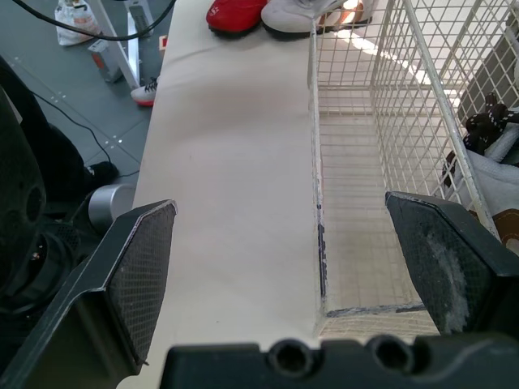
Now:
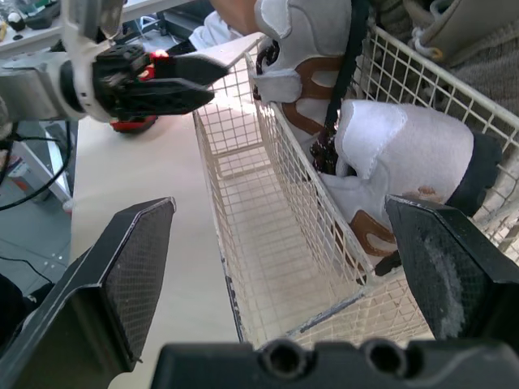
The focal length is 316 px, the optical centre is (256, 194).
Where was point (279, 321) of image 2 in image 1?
[338, 278]
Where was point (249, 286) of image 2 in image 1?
[316, 233]
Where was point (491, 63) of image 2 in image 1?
out of view
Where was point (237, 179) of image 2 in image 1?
[329, 118]
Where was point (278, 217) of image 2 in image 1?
[364, 173]
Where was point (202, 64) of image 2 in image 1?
out of view
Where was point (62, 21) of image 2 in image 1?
out of view
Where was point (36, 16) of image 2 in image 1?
out of view
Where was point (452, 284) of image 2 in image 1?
on the gripper
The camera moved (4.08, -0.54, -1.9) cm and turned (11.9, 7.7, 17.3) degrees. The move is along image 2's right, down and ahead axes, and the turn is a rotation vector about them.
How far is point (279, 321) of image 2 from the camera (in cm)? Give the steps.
In image 1: (338, 278)
Lens distortion: small
With the camera's turn undone = (338, 278) rotated by (-11.9, -7.7, -17.3) degrees = (331, 325)
Parallax in x = 331 - 279 = 52 px
Pixels from centre = 331 - 256 = 75 px
Depth = (focal length * move right - pixels from centre * move ahead) / parallax = (316 * 4.08 - 75 * (-1.9)) / 52 = (1289.28 - (-142.5)) / 52 = 1431.78 / 52 = 27.5 cm
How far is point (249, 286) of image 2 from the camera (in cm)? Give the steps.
In image 1: (316, 233)
Lens distortion: small
With the camera's turn undone = (316, 233) rotated by (-11.9, -7.7, -17.3) degrees = (294, 286)
Parallax in x = 294 - 249 = 45 px
Pixels from centre = 294 - 256 = 38 px
Depth = (focal length * move right - pixels from centre * move ahead) / parallax = (316 * 4.08 - 38 * (-1.9)) / 45 = (1289.28 - (-72.2)) / 45 = 1361.48 / 45 = 30.3 cm
